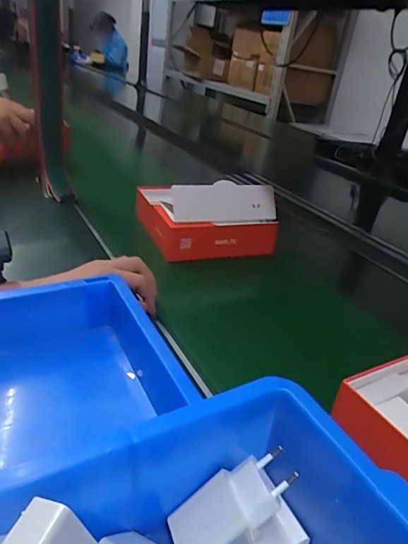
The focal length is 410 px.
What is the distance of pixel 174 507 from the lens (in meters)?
0.251

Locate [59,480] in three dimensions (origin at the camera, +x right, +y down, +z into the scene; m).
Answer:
(-0.071, 0.103, 0.203)

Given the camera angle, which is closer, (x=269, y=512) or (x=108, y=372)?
(x=269, y=512)

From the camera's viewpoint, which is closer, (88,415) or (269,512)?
(269,512)

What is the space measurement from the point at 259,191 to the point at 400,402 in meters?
0.383

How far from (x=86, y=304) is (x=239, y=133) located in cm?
179.0

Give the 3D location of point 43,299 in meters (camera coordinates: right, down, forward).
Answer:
(-0.150, 0.026, 0.384)

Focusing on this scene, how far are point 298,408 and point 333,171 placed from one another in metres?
1.351

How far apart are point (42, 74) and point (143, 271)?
45.5 cm

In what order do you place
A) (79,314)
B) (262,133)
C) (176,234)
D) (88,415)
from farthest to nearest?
(262,133)
(176,234)
(79,314)
(88,415)

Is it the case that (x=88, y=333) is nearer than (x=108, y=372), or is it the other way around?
(x=108, y=372)

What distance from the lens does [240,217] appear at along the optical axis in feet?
2.113

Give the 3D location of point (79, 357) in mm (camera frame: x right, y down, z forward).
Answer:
(-117, 80, 385)

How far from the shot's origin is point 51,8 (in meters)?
0.655

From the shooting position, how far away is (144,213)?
684 millimetres

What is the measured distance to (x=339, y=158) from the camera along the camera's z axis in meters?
1.401

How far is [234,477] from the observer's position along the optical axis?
0.247 meters

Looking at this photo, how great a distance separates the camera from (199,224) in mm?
599

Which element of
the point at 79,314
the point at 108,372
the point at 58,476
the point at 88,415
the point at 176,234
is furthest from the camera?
the point at 176,234

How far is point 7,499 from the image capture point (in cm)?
19.5

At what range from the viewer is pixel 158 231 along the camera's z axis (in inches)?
24.88

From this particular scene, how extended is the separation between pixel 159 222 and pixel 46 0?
398 millimetres

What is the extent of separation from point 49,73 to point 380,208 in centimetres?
103.8
